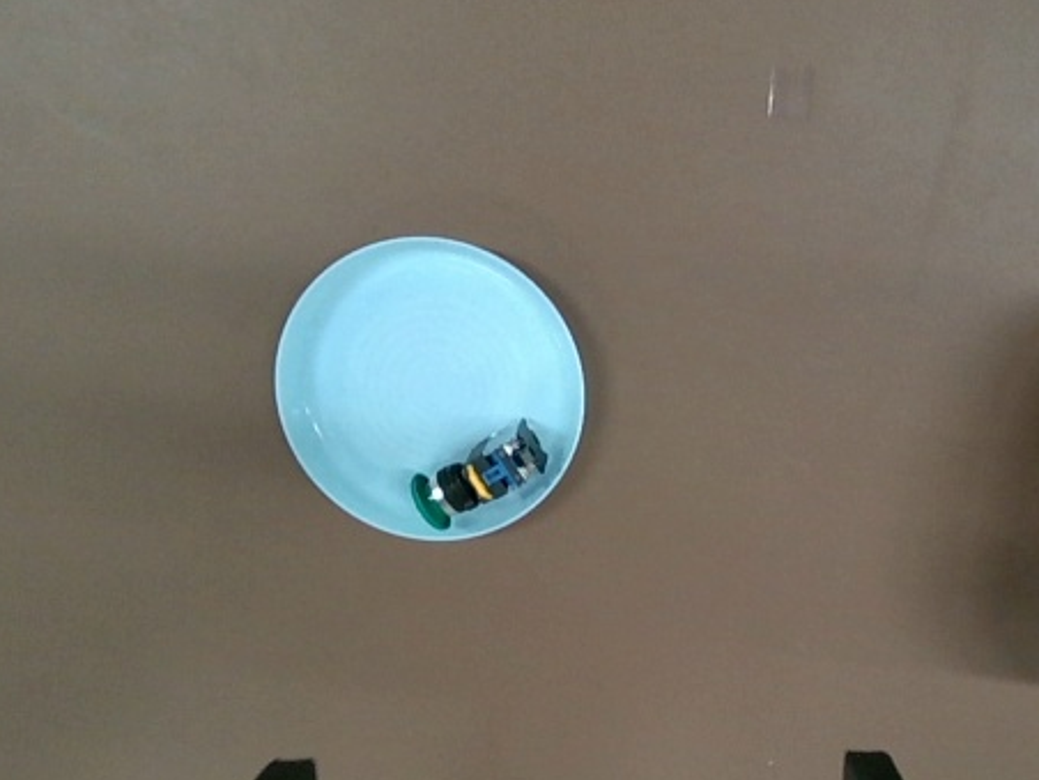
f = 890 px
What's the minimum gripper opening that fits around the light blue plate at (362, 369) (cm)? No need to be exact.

roughly 19 cm

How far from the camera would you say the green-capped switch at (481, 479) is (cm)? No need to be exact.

It's roughly 52 cm from the lens.

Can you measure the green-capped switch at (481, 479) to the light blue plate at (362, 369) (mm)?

Around 103 mm.

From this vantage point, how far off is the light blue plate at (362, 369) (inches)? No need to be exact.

Roughly 21 in.

